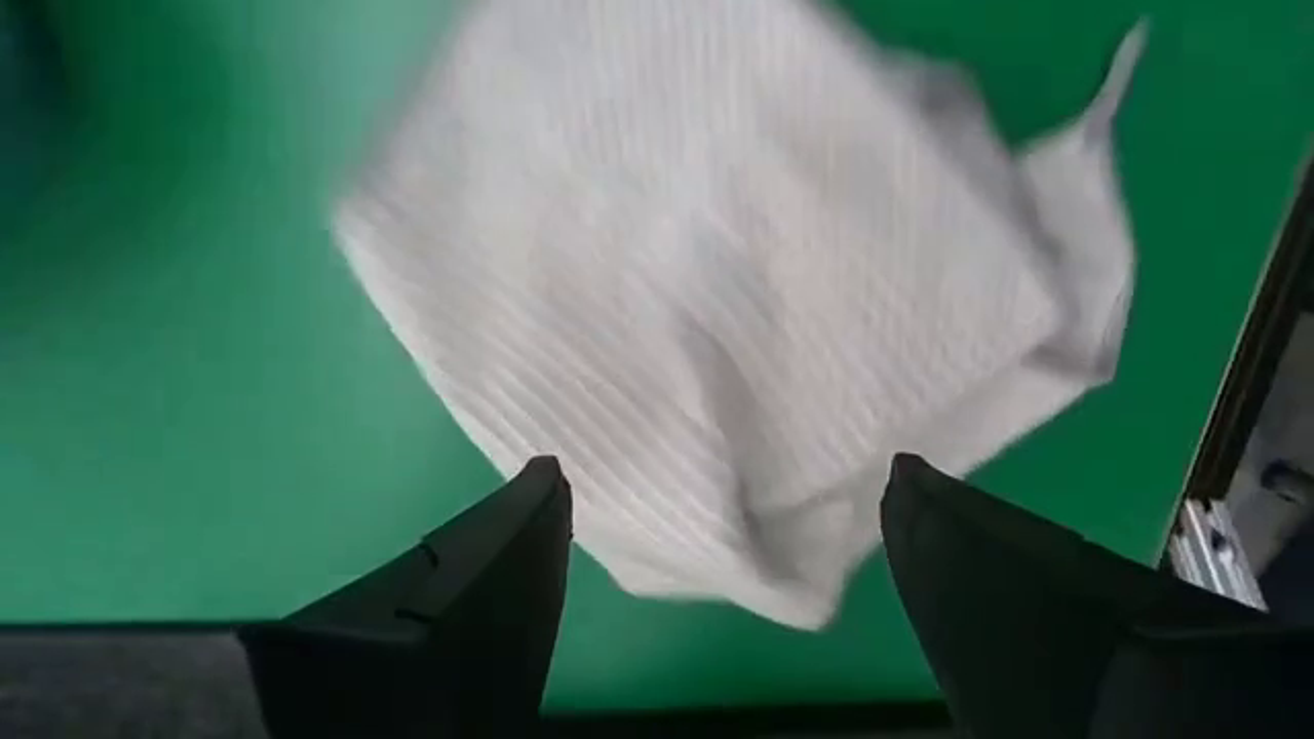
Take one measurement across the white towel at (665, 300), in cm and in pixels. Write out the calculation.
Real span ≈ 28.3 cm
Edges: (357, 271), (1117, 344)
Apparent span = sqrt((1117 - 357)^2 + (344 - 271)^2) = 763 px
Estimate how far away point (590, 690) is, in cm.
30.2
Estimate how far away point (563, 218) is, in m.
0.229
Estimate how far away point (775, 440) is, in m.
0.222
